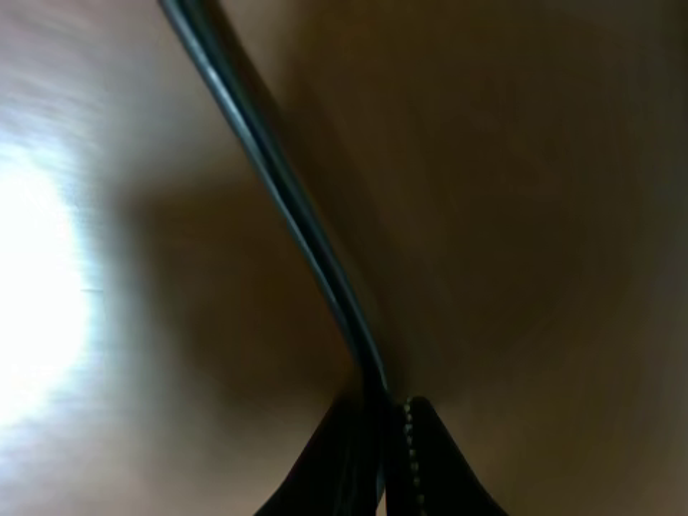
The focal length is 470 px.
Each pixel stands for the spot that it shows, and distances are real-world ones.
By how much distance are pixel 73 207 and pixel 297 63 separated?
0.038 metres

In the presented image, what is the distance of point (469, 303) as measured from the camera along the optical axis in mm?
93

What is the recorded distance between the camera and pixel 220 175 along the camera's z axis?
0.234 ft

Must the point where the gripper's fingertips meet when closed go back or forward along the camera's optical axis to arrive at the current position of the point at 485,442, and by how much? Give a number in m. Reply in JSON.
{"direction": "forward", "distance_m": 0.018}

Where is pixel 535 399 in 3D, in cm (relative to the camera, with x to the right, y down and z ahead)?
(4.7, 3.5, 11.1)

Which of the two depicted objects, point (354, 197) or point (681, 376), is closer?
point (354, 197)

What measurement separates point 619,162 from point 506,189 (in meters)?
0.026

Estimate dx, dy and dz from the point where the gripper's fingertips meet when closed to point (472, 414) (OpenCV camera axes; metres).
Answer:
(0.023, 0.003, 0.012)

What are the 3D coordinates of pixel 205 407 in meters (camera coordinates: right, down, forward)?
(-0.025, 0.028, 0.088)

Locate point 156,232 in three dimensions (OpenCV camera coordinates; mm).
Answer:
(-28, -4, 72)

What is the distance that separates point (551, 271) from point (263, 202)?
0.203 feet

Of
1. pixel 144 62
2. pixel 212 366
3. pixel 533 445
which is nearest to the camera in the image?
pixel 144 62

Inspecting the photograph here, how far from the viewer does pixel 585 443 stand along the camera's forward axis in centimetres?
12.5

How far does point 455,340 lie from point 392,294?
20 millimetres

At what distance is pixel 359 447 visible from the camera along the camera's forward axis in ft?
0.268

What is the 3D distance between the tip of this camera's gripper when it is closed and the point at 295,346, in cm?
2.5

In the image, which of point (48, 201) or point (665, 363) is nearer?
point (48, 201)

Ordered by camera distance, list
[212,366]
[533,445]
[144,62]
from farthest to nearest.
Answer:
[533,445], [212,366], [144,62]

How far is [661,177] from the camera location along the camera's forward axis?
3.67 inches

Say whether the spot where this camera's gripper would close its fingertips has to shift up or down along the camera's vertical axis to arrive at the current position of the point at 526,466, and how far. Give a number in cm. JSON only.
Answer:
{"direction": "down", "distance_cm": 2.3}

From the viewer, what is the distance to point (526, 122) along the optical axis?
80 mm

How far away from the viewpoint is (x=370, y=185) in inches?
3.05

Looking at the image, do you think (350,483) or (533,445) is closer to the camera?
(350,483)

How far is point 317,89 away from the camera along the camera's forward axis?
6.9 centimetres

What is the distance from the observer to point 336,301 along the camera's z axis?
0.085 m
